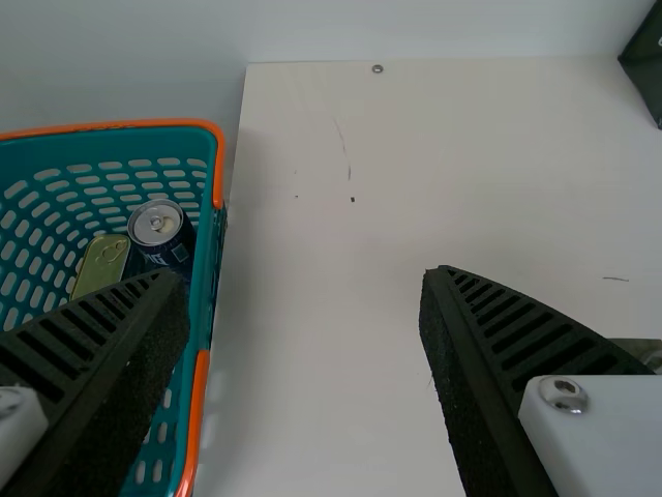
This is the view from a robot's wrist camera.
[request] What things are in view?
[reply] A basket, a drink can, a flat tin and gripper fingers
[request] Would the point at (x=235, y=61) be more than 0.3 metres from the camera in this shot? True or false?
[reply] true
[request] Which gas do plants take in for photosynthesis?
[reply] Carbon dioxide
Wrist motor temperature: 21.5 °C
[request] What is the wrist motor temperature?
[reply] The wrist motor temperature is 21.5 °C.
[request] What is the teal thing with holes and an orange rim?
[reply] It is a plastic basket.
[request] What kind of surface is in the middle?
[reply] A plain white, slightly marked surface
